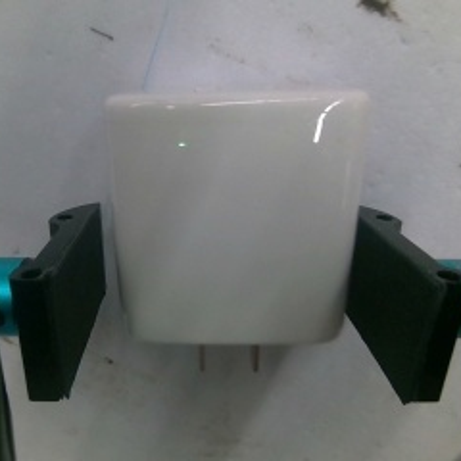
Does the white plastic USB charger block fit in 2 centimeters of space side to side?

no

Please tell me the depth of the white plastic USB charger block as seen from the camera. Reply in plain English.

The white plastic USB charger block lies at roughly 7 centimeters from the camera.

